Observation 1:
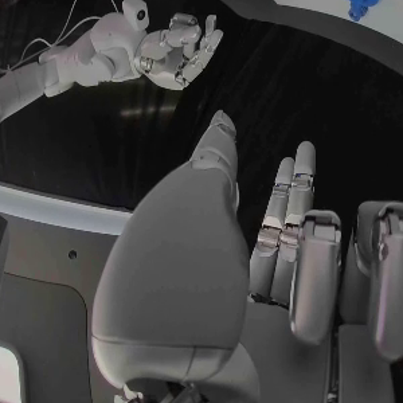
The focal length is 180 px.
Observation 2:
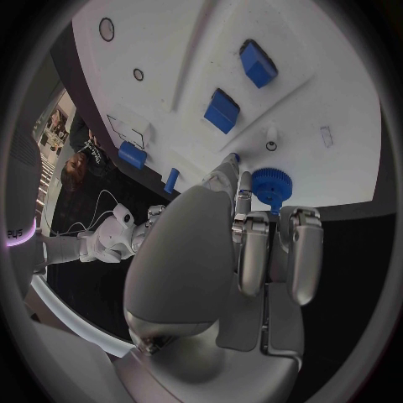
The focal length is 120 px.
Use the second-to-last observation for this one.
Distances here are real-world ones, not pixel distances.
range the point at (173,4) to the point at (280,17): 74.4 centimeters.
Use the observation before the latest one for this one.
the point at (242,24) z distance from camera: 105.1 centimeters.
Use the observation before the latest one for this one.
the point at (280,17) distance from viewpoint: 35.1 centimeters.
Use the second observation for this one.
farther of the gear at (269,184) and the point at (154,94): The gear at (269,184).
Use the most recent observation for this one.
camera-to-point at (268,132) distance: 8.6 centimeters.
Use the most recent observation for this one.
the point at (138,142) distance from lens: 15.7 centimeters.
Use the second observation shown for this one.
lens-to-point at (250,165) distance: 13.8 centimeters.
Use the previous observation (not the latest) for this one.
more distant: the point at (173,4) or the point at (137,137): The point at (137,137).
